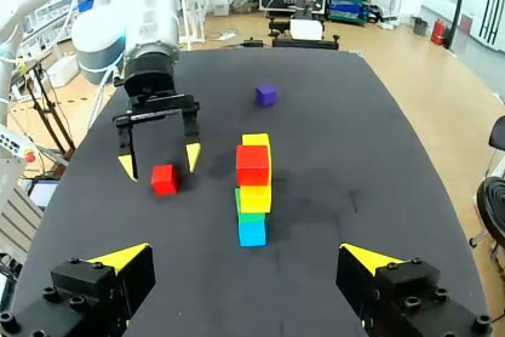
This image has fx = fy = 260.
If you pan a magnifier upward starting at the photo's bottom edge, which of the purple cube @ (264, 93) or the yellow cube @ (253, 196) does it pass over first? The yellow cube
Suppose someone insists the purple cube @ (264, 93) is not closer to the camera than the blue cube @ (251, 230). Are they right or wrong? Right
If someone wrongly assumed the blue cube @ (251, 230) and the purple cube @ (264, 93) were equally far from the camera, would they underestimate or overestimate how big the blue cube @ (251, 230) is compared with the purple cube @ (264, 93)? Overestimate
